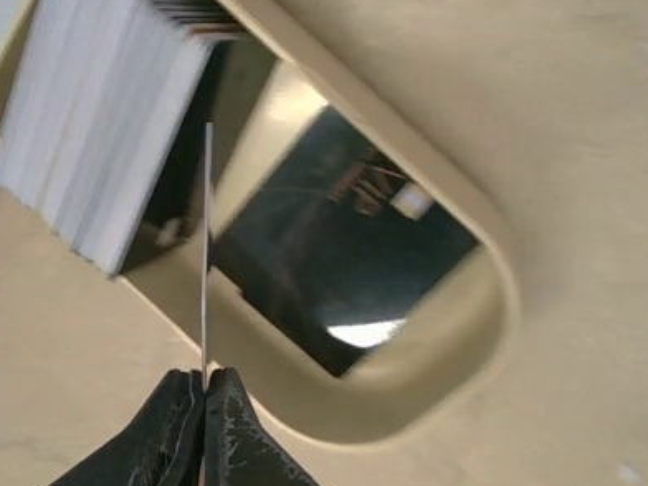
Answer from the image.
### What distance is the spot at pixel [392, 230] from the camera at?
The camera is 25.6 cm from the spot at pixel [392, 230].

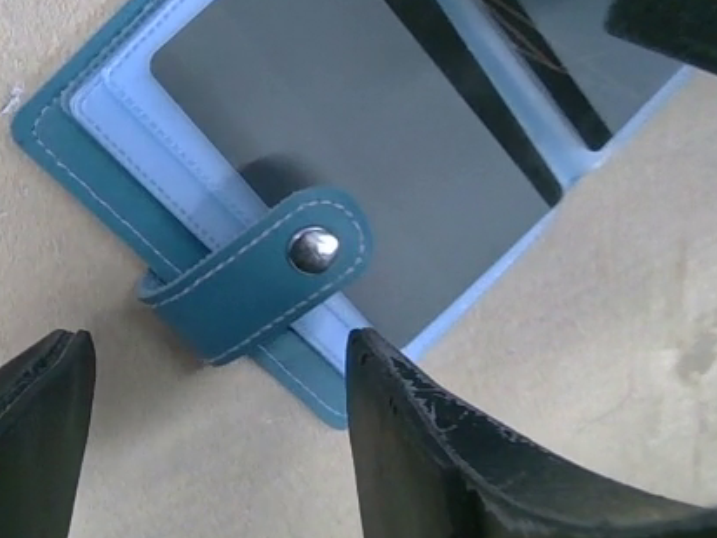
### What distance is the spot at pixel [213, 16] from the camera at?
The camera is 13.6 cm from the spot at pixel [213, 16].

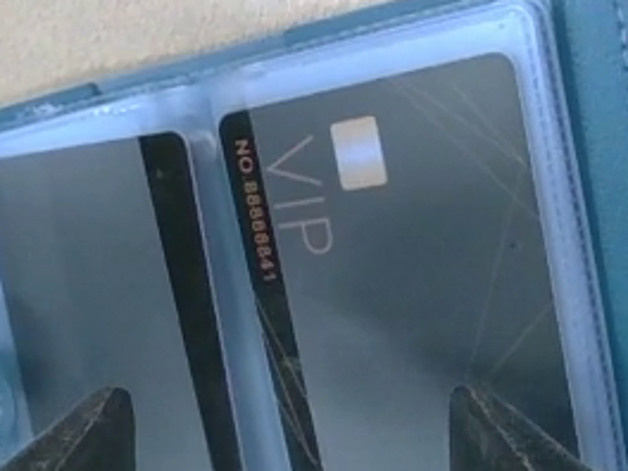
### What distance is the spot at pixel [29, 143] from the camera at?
The camera is 20.2 cm from the spot at pixel [29, 143].

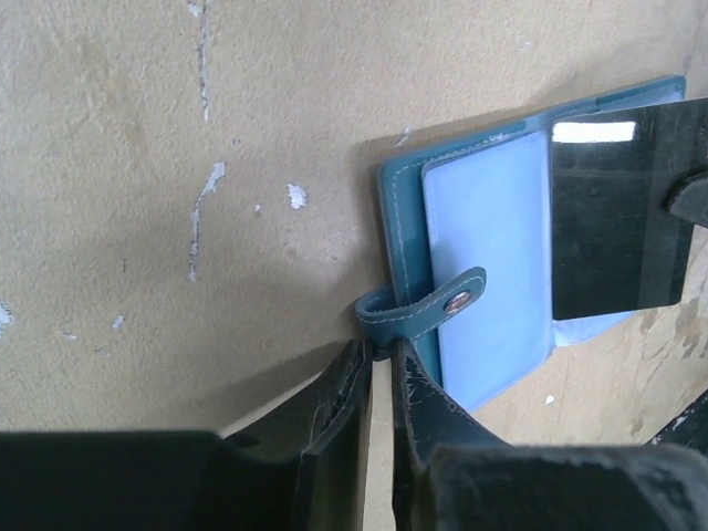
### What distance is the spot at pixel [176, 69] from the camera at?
The camera is 10.9 cm from the spot at pixel [176, 69].

